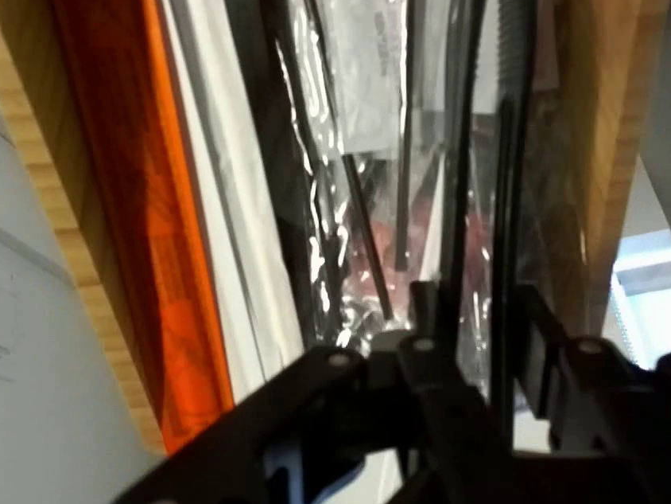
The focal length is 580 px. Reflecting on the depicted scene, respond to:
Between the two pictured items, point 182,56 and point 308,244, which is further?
point 308,244

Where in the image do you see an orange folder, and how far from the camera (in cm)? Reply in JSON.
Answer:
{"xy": [169, 291], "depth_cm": 19.4}

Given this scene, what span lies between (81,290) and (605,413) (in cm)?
14.8

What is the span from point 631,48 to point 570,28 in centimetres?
3.3

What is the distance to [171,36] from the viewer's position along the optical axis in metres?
0.168

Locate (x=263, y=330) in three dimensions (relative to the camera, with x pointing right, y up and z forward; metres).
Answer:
(-0.025, -0.027, 0.203)

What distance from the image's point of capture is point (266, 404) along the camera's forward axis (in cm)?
10.6

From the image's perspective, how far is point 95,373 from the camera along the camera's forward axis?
2.401 ft

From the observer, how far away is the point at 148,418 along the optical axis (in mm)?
211

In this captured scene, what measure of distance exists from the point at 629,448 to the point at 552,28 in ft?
0.447

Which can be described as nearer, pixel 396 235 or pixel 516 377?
pixel 516 377

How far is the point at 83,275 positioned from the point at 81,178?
0.094ft

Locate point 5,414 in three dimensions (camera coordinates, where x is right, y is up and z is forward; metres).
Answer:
(-0.324, -0.160, 0.589)

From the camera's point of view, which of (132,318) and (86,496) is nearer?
(132,318)

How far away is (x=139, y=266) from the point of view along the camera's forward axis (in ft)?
0.627

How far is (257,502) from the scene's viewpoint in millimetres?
85

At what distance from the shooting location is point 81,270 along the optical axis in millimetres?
175

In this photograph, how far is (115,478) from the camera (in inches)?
28.57
